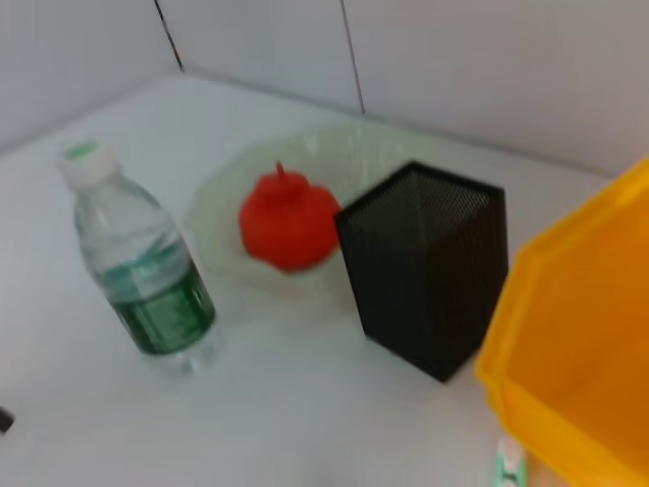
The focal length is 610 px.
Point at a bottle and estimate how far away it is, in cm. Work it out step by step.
Location: (143, 268)
Edge pixels: (72, 147), (196, 354)
Size in pixels = sqrt((196 - 72)^2 + (354 - 147)^2) = 241 px
Physical size: about 16.0 cm
Depth = focal length * physical size / size in pixels = 610 * 16.0 / 241 = 40.5 cm
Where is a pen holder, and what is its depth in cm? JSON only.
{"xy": [426, 268], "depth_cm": 32.3}
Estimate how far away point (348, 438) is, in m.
0.367
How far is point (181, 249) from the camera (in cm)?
40.2
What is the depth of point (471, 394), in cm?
37.3
